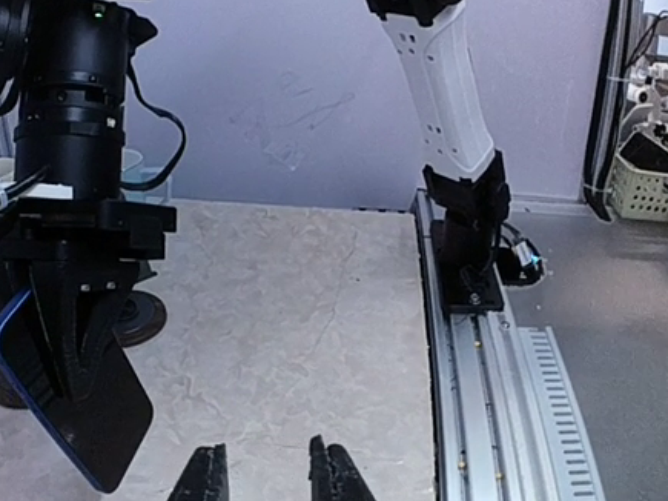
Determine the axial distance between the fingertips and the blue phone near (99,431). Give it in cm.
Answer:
13.1cm
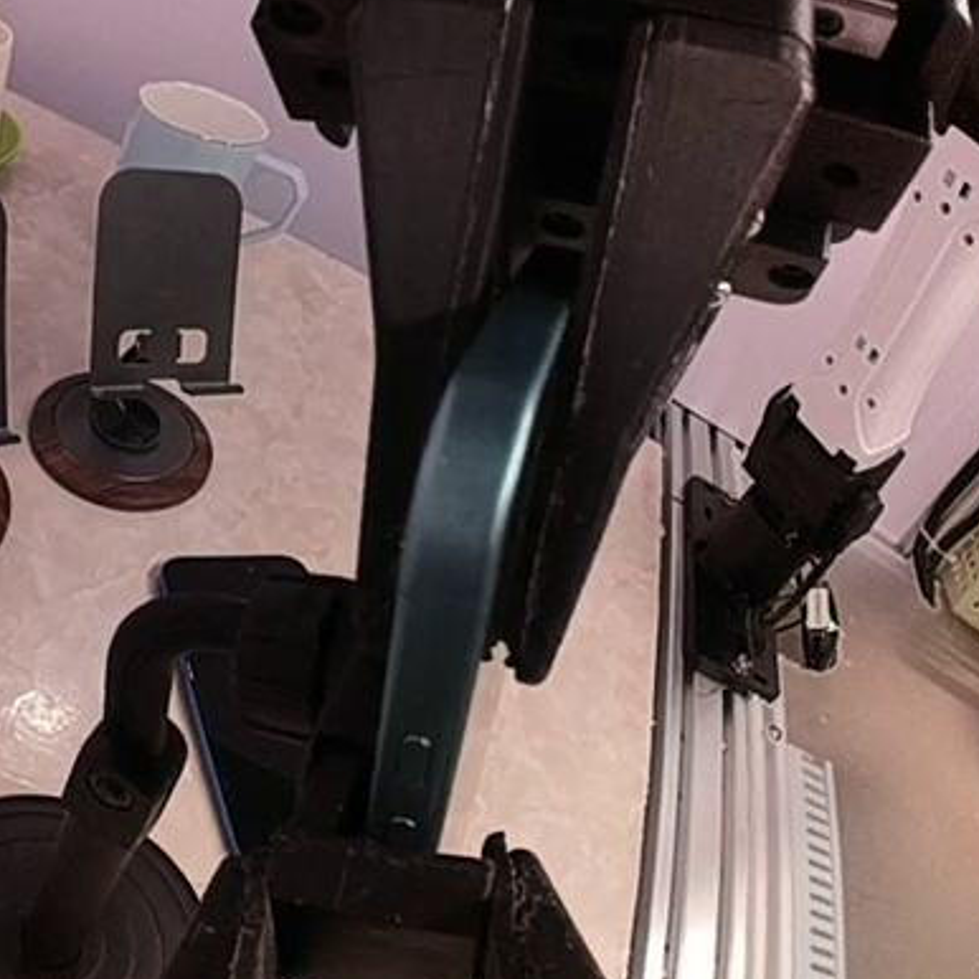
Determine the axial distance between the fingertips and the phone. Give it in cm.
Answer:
17.7cm
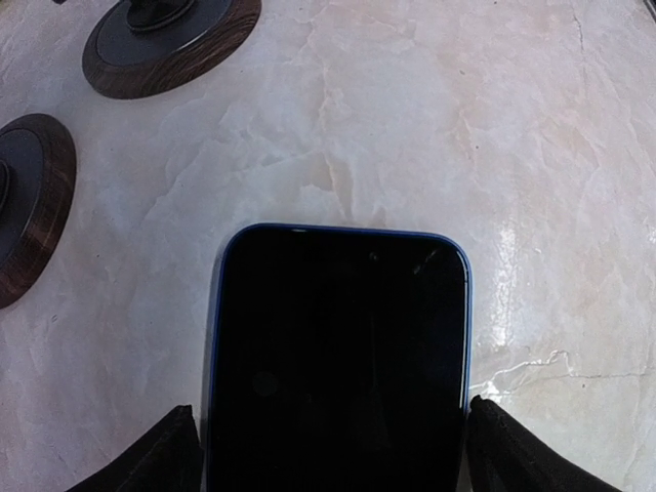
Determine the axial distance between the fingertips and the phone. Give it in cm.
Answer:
1.1cm
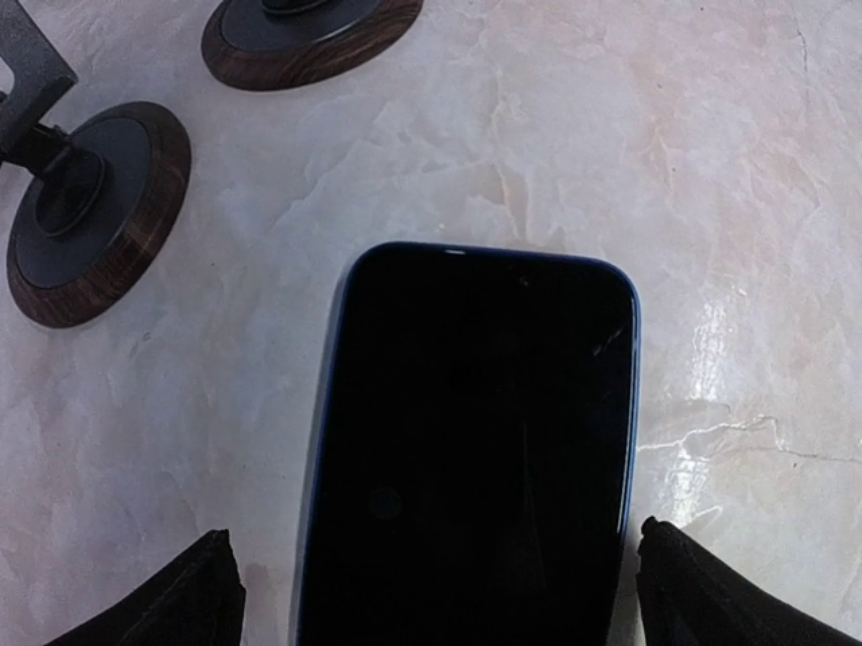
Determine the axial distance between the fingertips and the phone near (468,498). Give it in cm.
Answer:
1.3cm
